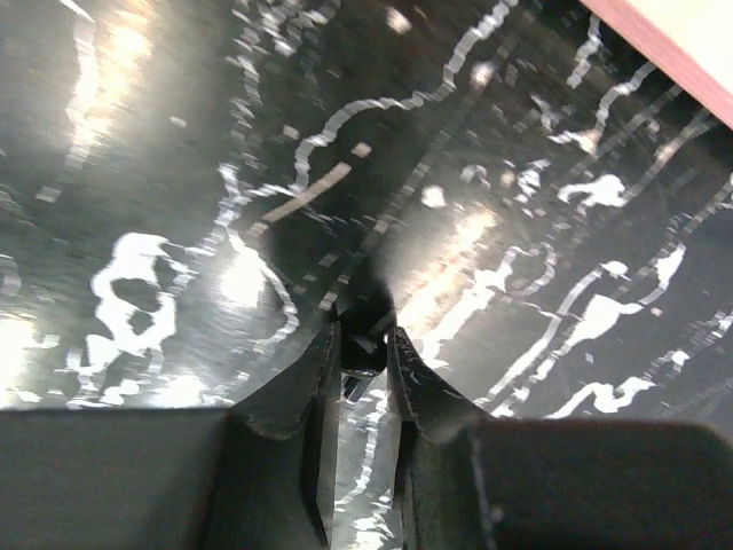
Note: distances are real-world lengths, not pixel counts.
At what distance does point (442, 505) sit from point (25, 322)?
14.6 cm

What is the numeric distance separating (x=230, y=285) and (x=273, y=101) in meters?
0.06

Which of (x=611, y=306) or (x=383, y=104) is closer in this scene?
(x=383, y=104)

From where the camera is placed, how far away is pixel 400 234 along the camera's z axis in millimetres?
141

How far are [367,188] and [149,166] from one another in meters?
0.06

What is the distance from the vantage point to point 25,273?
133 millimetres

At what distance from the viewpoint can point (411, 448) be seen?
7.3 cm

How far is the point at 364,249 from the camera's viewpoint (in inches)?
5.58

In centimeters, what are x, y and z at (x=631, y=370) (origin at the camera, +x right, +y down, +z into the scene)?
(10.6, 3.7, 17.7)

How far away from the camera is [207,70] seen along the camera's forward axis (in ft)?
0.38

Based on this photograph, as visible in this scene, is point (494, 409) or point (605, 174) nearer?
point (605, 174)

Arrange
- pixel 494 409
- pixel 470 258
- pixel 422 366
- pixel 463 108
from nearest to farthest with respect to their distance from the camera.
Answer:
pixel 422 366
pixel 463 108
pixel 470 258
pixel 494 409

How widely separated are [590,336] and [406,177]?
9.6 centimetres

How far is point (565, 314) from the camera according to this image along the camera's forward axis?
0.16 meters

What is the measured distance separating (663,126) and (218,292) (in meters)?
0.15

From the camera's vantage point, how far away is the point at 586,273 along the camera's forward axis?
0.15 m

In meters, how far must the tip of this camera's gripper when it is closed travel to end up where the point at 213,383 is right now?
0.06

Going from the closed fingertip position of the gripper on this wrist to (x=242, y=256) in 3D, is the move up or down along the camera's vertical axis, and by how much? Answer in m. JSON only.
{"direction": "up", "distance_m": 0.026}

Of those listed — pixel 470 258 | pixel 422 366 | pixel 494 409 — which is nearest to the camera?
pixel 422 366

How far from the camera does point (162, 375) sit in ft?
0.51

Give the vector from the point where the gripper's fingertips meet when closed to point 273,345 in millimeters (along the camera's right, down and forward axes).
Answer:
(-31, 3, 4)

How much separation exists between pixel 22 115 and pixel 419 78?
0.10 meters

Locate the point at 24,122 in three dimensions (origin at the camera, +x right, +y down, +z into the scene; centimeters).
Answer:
(-9.0, -4.1, 11.5)

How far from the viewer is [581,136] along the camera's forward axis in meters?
0.13

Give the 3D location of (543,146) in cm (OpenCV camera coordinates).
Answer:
(5.3, -4.0, 13.3)

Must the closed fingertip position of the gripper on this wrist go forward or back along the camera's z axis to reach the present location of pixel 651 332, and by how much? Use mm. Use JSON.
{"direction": "forward", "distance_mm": 21}

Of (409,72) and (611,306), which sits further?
(611,306)
